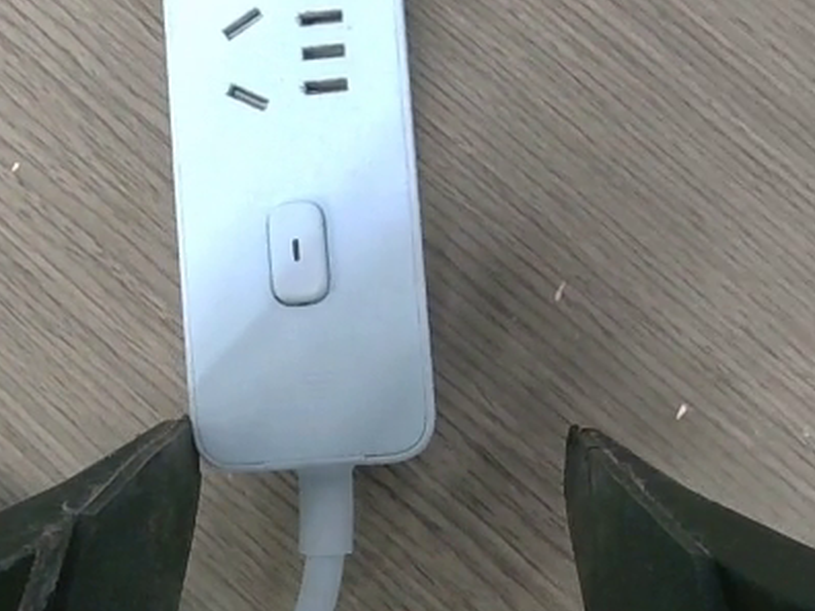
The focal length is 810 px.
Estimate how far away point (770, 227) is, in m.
0.163
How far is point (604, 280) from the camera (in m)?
0.165
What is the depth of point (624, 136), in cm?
16.6
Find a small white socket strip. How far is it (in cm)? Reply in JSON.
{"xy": [285, 33], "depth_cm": 14.2}
